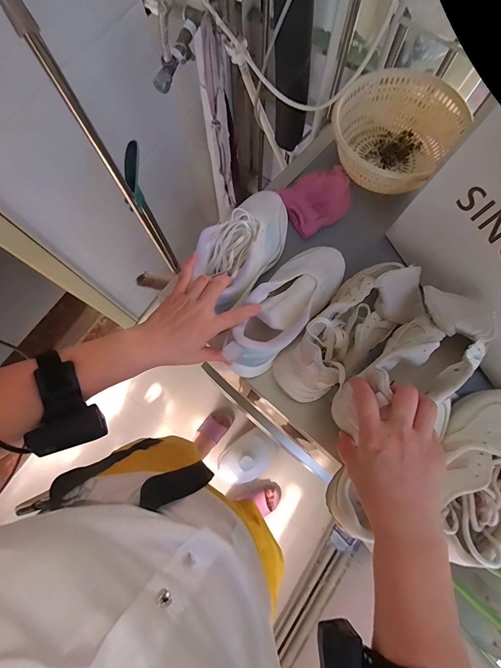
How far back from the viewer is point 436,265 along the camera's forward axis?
1.628 ft

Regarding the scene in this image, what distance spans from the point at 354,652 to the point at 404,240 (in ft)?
1.70

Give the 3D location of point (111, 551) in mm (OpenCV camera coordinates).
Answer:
(-105, 164, 239)

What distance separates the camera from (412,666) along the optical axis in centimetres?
22.9

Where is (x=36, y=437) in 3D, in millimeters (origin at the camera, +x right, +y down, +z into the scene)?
(-211, 102, 313)

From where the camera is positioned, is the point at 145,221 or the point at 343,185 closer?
the point at 343,185

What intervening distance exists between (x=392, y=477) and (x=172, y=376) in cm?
116.3

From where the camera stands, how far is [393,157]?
0.59 m

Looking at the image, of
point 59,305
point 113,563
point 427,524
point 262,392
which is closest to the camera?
point 113,563

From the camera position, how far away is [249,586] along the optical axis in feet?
0.98

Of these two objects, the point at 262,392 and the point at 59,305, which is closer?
the point at 262,392

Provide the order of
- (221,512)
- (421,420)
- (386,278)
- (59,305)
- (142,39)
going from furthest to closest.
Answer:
(59,305), (142,39), (386,278), (221,512), (421,420)

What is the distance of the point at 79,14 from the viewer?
564mm

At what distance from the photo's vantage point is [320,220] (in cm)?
55.8

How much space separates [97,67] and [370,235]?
666 mm

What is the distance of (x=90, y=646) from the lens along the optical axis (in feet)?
0.55

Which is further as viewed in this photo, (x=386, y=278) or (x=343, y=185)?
(x=343, y=185)

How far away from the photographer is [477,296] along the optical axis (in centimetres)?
45.5

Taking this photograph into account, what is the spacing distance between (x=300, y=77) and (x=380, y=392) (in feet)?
1.84

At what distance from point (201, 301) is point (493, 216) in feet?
1.28

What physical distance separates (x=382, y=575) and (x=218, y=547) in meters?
0.15

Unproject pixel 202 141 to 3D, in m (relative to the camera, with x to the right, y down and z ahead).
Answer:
(-0.146, -0.583, 0.963)

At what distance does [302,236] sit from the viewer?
22.10 inches
